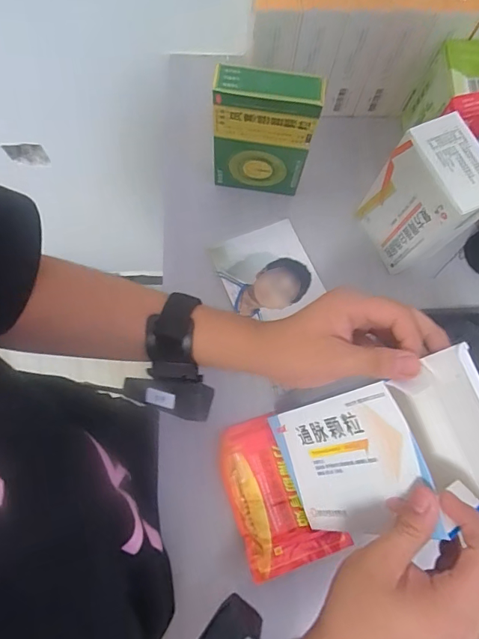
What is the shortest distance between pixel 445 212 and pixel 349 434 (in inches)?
7.84

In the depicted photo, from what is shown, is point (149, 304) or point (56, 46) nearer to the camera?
point (149, 304)

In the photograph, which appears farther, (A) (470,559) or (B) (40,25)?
(B) (40,25)

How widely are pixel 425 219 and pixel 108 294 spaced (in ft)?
0.92

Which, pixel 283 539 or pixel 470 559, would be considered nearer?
pixel 470 559

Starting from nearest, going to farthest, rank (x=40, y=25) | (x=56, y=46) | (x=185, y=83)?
(x=40, y=25) → (x=56, y=46) → (x=185, y=83)

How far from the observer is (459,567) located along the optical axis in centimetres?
25.3

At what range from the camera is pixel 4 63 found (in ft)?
1.44

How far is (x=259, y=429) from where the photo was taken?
42.6 cm

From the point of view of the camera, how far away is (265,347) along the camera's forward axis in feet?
1.04

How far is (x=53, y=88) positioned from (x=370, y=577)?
58.1 centimetres

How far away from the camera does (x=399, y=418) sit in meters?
0.30

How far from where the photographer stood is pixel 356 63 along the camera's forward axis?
1.472ft

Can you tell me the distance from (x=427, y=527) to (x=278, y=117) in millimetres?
342

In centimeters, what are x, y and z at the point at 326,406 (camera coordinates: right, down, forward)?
(7.0, 7.0, 34.4)

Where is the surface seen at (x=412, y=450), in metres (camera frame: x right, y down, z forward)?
(0.118, 0.089, 0.293)

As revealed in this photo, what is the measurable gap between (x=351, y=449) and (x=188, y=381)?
0.455ft

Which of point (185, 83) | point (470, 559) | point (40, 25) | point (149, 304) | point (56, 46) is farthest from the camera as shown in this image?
point (185, 83)

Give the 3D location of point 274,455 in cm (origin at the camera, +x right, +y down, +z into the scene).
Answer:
(3.4, 13.3, 42.1)

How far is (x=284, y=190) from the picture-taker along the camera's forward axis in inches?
19.35

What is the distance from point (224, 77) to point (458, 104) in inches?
8.22

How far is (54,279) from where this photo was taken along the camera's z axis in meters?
0.32

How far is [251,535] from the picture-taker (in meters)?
0.40
